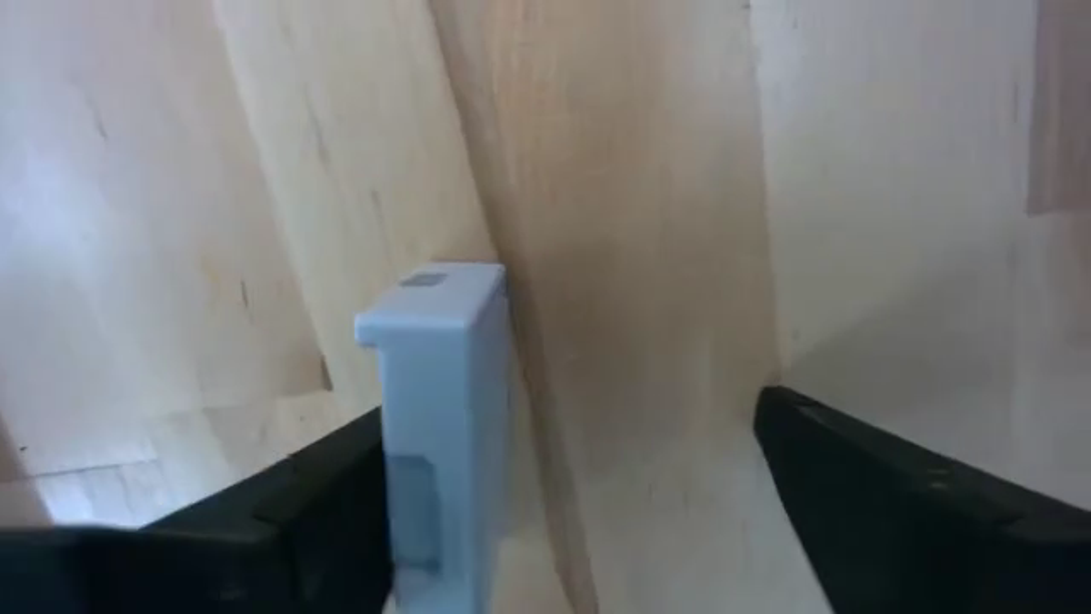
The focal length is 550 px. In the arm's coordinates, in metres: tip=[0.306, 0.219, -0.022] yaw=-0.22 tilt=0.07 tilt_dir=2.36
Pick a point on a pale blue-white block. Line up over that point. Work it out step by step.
Pale blue-white block: at (433, 434)
Spot straight below the gripper: (601, 408)
Offset right in the image ≈ -0.021 m
Offset up in the image ≈ 0.017 m, after correcting for the viewing angle (in raw pixels, the point is below the landing spot)
Image right, in the arm's axes = (cos(yaw), sin(yaw)) = (cos(-0.22), sin(-0.22)) = (0.976, -0.218)
Image up, in the arm's axes = (-sin(yaw), cos(yaw)) = (0.218, 0.976)
Move = offset right × image right + offset up × image up = -0.021 × (0.976, -0.218) + 0.017 × (0.218, 0.976) = (-0.017, 0.021) m
Goal = tip + move = (0.306, 0.219) + (-0.017, 0.021) = (0.289, 0.240) m
Distance to move = √((-0.017)² + 0.021²) = 0.027 m
Lined up before the move (within 0.02 m)? 0.027 ≥ 0.02, so no
